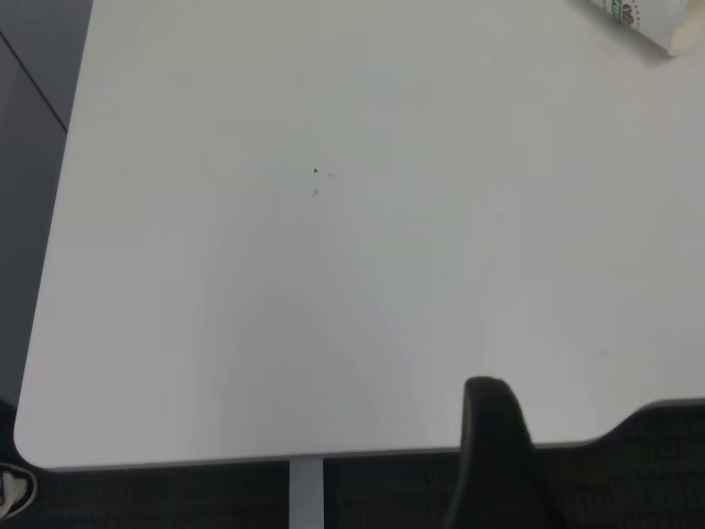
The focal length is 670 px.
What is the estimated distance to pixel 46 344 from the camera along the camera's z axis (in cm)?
53.0

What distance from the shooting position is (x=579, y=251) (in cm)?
54.3

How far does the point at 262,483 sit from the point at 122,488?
278 mm

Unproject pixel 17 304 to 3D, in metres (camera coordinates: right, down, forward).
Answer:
(-0.521, 0.049, 1.035)

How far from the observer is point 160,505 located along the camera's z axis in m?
1.321

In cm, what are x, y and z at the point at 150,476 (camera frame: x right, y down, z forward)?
(-41.5, 40.5, 134.7)

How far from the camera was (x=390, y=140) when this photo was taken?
60.1cm

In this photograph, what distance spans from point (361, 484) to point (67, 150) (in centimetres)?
89.9

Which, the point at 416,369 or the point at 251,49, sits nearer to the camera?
the point at 416,369

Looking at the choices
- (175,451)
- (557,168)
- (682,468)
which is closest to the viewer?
(175,451)

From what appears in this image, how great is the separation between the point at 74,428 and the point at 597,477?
1.045 metres

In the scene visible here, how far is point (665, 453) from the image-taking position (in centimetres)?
128.4

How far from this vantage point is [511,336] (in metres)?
0.514

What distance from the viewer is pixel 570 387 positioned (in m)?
0.494

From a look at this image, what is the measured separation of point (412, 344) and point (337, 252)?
0.328 feet

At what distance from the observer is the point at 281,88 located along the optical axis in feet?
2.077

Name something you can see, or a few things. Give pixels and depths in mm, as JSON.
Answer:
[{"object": "cup", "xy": [649, 20], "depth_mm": 600}]

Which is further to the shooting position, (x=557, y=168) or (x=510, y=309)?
(x=557, y=168)
